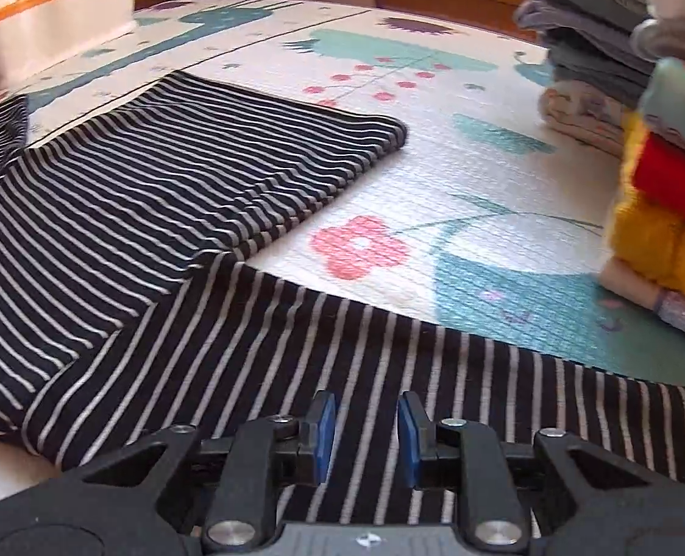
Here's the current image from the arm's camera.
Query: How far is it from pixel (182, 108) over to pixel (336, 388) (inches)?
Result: About 13.7 inches, straight-line.
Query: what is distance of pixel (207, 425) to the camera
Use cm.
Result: It's about 17.8 centimetres away.
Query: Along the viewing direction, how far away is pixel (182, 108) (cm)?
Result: It's about 41.3 centimetres away.
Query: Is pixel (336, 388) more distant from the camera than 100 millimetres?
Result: Yes
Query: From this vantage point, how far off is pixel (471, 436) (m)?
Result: About 0.089 metres.
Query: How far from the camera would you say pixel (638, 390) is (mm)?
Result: Roughly 178 millimetres.
